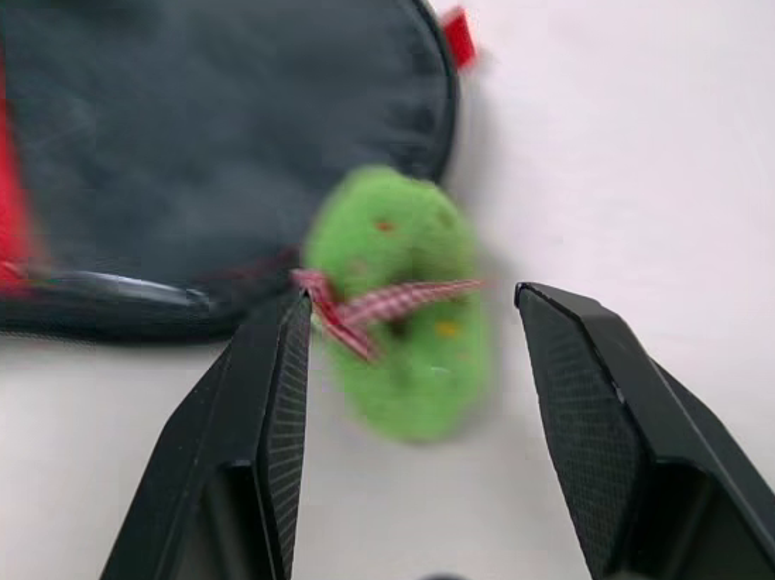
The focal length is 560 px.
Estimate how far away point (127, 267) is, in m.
0.18
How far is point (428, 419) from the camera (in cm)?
15.4
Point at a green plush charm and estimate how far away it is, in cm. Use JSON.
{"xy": [390, 267], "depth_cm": 16.0}
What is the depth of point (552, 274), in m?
0.21
